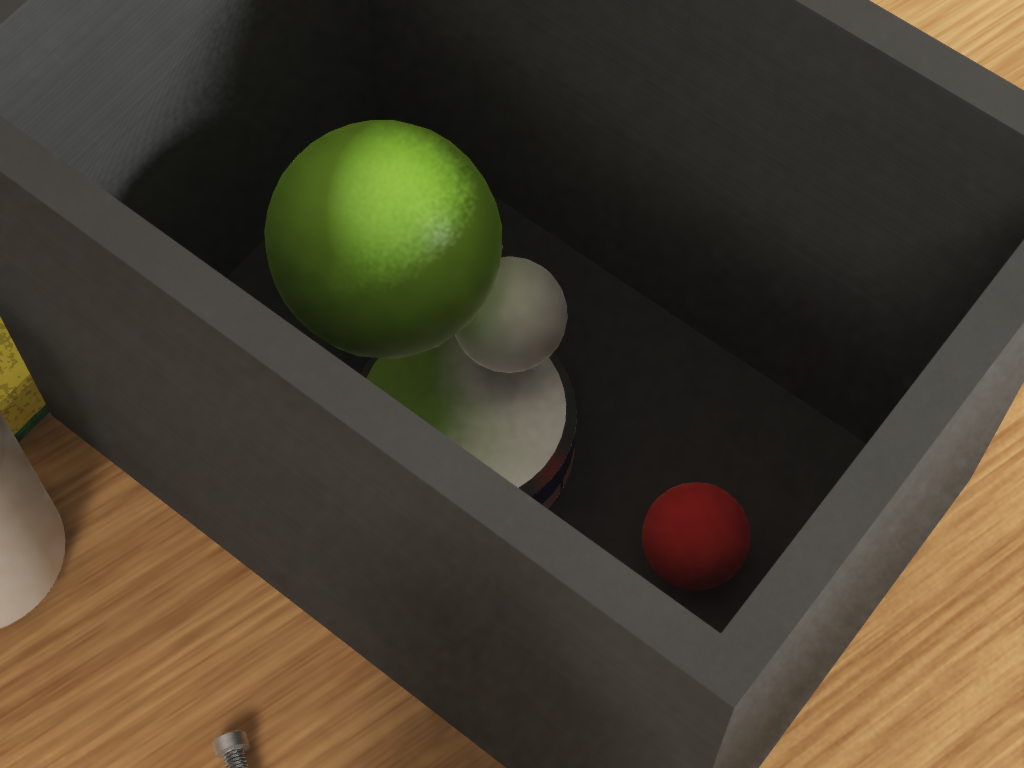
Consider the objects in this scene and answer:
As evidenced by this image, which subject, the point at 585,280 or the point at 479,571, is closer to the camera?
the point at 479,571

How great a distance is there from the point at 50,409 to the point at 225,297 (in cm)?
24.7

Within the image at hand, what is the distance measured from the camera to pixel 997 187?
21.18 inches

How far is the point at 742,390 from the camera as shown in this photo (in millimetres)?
719

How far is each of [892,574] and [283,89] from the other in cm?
29.0

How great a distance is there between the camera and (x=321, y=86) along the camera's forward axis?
0.716 metres

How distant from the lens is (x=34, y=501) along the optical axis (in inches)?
25.36

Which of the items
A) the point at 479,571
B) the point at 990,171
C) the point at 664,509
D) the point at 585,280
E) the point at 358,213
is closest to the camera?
the point at 479,571

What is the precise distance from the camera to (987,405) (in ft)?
1.812

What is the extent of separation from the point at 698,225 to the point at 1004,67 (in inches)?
8.21

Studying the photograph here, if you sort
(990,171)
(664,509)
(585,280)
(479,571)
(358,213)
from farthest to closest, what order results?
(585,280) > (664,509) > (358,213) > (990,171) > (479,571)

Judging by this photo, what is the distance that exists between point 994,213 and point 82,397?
1.065 feet

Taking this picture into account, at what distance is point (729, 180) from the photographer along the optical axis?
2.073ft

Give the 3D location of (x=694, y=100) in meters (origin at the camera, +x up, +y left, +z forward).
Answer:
(0.095, -0.061, 0.609)

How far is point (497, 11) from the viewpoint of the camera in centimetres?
64.9

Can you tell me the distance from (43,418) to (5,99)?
0.195 metres

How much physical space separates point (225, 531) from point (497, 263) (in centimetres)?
14.5

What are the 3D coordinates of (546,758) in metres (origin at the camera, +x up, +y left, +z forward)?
(-0.124, -0.011, 0.603)

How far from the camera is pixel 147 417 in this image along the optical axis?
61.4cm

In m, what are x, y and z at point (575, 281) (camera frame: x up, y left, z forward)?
(0.042, -0.026, 0.742)

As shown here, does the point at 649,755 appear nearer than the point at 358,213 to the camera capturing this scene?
Yes

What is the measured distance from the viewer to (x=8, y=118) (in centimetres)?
56.1
